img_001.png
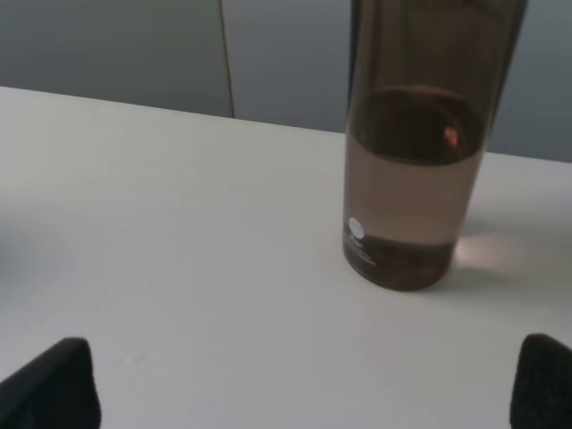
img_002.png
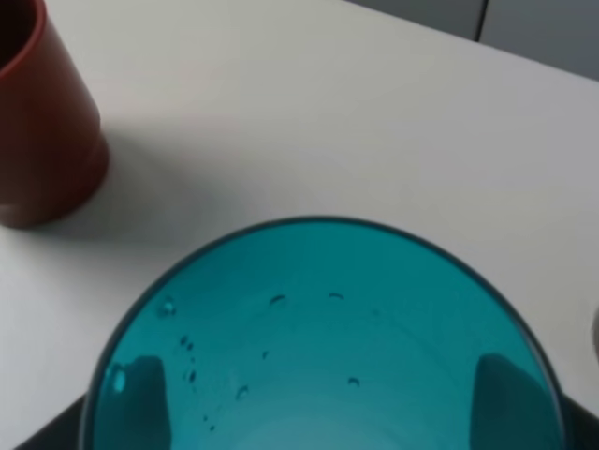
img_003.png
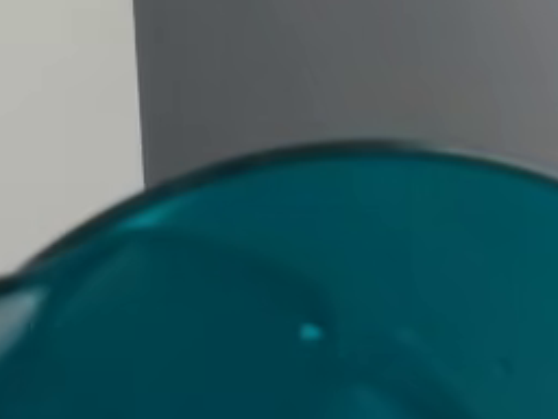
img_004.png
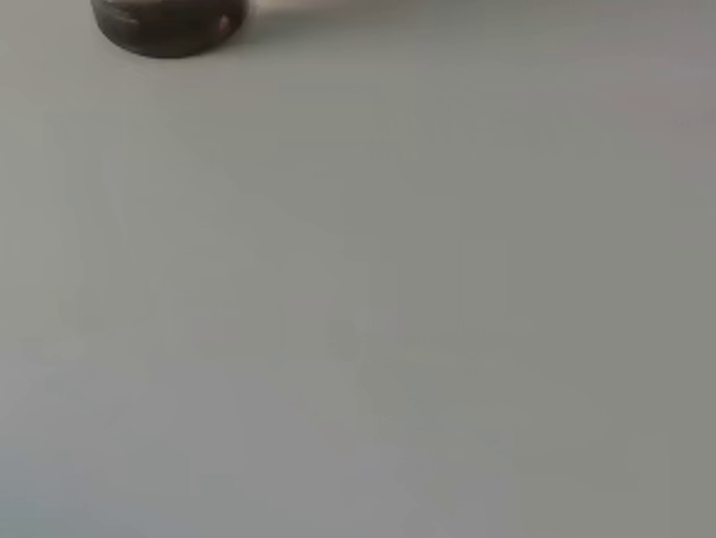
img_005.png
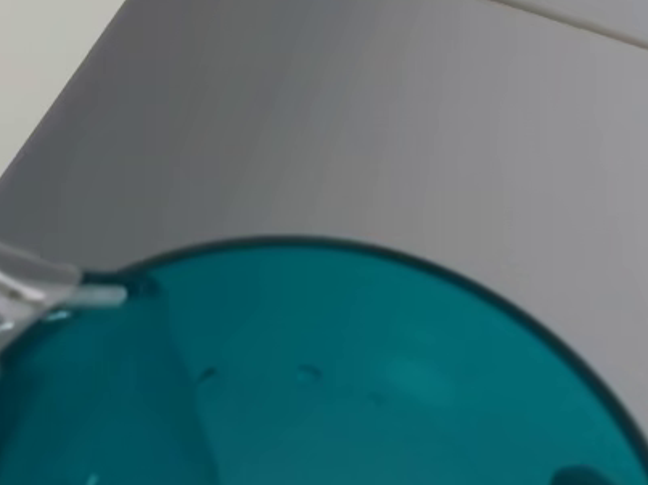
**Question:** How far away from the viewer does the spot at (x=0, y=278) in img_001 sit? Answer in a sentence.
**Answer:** Looking through the camera, the spot at (x=0, y=278) in img_001 is about 0.304 m away.

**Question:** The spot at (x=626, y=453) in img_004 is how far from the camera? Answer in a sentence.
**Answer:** The distance from the camera to the spot at (x=626, y=453) in img_004 is 0.365 m.

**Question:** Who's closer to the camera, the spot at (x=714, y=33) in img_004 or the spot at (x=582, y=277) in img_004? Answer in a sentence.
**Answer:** In the comparison between the spot at (x=714, y=33) in img_004 and the spot at (x=582, y=277) in img_004, the closer to the camera is the spot at (x=582, y=277) in img_004.

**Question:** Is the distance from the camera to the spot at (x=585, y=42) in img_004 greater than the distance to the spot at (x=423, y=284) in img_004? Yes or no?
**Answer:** Yes

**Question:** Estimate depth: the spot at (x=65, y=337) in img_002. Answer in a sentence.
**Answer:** By my estimate, the spot at (x=65, y=337) in img_002 is 0.227 m from the camera.

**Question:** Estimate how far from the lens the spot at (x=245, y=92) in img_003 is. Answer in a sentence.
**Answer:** Looking through the camera, the spot at (x=245, y=92) in img_003 is about 0.475 m away.

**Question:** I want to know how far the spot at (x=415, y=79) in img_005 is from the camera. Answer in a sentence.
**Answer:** The spot at (x=415, y=79) in img_005 is at a depth of 0.452 m.

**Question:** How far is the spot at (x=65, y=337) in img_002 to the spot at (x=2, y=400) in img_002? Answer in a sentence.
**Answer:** Measured point to point, the spot at (x=65, y=337) in img_002 and the spot at (x=2, y=400) in img_002 are 0.031 m apart.

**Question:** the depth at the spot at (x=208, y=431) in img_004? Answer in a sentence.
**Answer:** By my estimate, the spot at (x=208, y=431) in img_004 is 0.378 m from the camera.

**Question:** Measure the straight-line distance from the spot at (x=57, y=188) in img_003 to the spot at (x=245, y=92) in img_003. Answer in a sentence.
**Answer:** The spot at (x=57, y=188) in img_003 and the spot at (x=245, y=92) in img_003 are 0.185 m apart.

